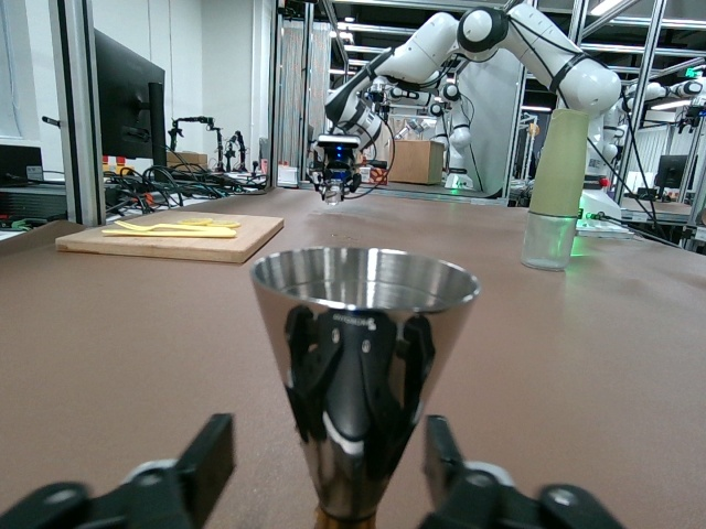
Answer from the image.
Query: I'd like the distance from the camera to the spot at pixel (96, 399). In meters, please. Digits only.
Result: 0.238
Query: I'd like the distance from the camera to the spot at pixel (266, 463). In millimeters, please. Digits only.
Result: 199
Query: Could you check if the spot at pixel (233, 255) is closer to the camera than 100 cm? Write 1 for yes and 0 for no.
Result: 1
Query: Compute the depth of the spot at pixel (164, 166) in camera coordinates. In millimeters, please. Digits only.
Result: 1377
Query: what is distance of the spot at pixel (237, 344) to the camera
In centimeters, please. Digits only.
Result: 32.1
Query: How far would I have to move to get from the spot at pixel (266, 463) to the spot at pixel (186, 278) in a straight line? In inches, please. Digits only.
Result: 12.5
